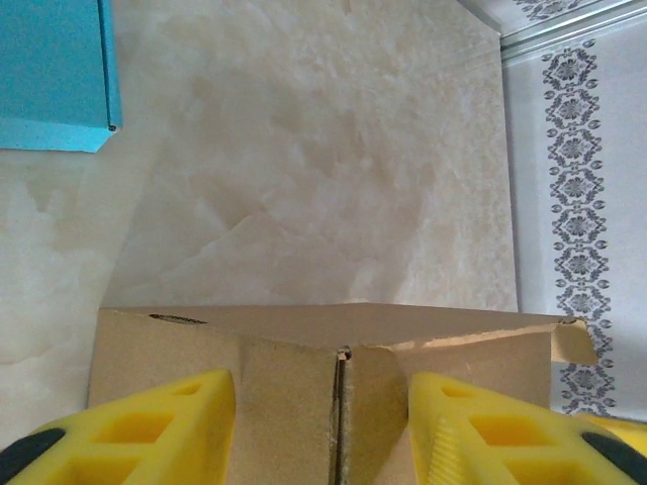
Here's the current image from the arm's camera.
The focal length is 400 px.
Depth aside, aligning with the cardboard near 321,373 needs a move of 0.000 m to the right and 0.012 m up.
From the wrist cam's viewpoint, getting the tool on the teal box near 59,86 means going up.
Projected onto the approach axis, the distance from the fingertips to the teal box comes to 0.091 m.
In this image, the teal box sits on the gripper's left.
